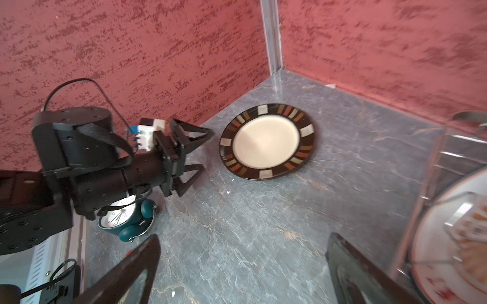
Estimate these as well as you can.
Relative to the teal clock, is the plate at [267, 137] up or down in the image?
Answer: up
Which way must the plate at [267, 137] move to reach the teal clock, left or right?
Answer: left
